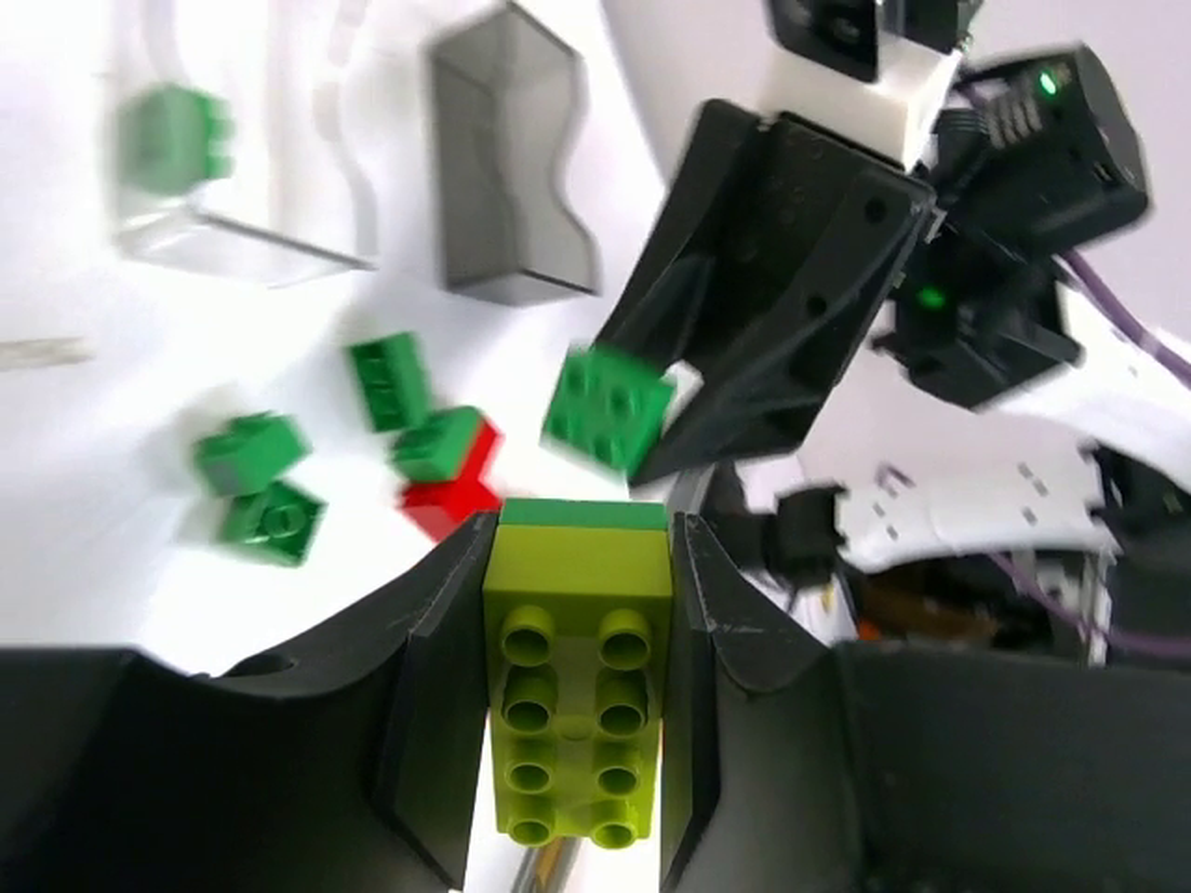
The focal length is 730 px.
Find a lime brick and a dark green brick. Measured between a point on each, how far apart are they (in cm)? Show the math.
Lime brick: pixel (579, 691), depth: about 12.8 cm
Dark green brick: pixel (609, 410), depth: about 22.1 cm
Difference across the image: about 5.5 cm
Depth difference = 22.1 - 12.8 = 9.3 cm
Total distance = sqrt(difference across the image^2 + depth difference^2) = sqrt(5.5^2 + 9.3^2) = 10.8 cm
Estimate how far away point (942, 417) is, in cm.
88.1
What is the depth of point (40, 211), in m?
0.260
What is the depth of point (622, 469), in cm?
22.2
